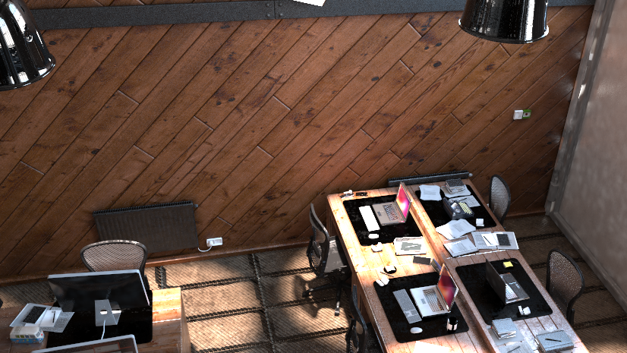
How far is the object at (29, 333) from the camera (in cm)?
567.0
